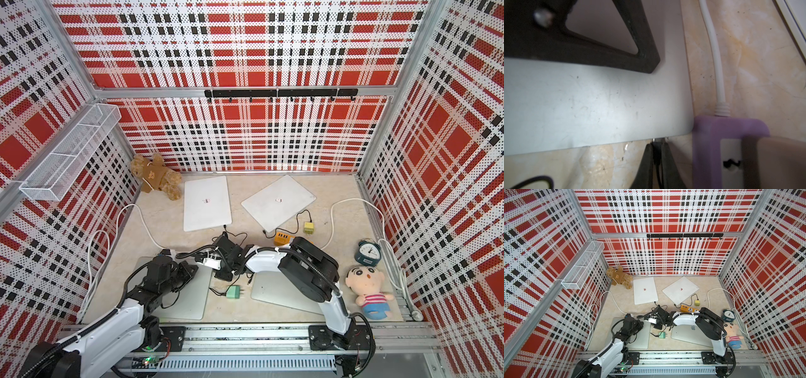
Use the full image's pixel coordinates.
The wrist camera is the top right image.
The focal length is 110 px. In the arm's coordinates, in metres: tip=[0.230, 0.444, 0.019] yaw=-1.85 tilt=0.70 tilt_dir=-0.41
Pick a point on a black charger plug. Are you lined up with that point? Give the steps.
Black charger plug: pixel (657, 145)
Where the gripper would land if lowered straight down: (656, 153)
Error right in the image ≈ 0.000 m
Error up in the image ≈ 0.007 m
Image right, in the arm's axes = (cos(yaw), sin(yaw)) = (cos(-1.85), sin(-1.85)) = (-0.276, -0.961)
Image up, in the arm's axes = (-sin(yaw), cos(yaw)) = (0.961, -0.276)
Move = error right * image right + error up * image up = 0.000 * (-0.276, -0.961) + 0.007 * (0.961, -0.276) = (0.007, -0.002) m
Target = tip + move = (0.230, 0.444) + (0.007, -0.002) = (0.237, 0.442) m
Distance to move = sqrt(0.007^2 + (-0.002)^2) = 0.007 m
Lined up (within 0.02 m)? 0.007 < 0.02, so yes
